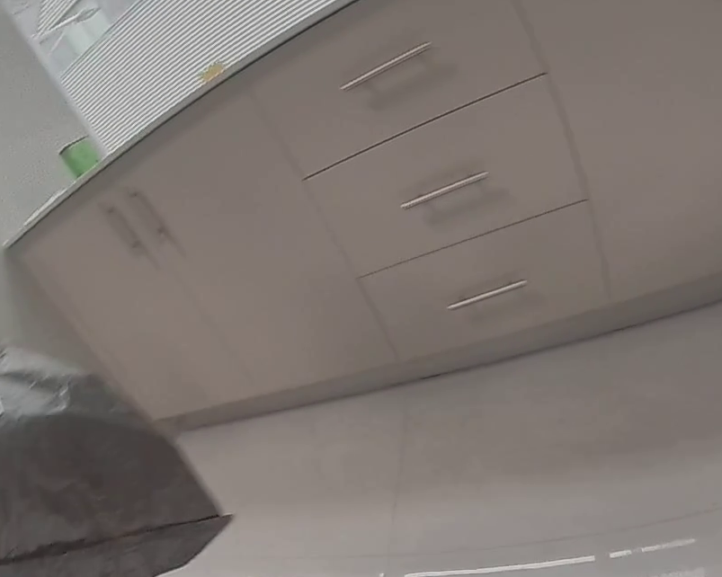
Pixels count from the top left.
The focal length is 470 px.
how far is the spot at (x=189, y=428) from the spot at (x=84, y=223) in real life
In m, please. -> About 0.721 metres.
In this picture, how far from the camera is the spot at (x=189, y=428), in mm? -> About 1338 millimetres.
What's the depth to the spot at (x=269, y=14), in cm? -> About 118.6 centimetres.
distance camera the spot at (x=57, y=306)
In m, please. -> About 1.086 metres.
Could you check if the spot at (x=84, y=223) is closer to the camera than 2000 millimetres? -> Yes.
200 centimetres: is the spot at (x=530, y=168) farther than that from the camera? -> No.
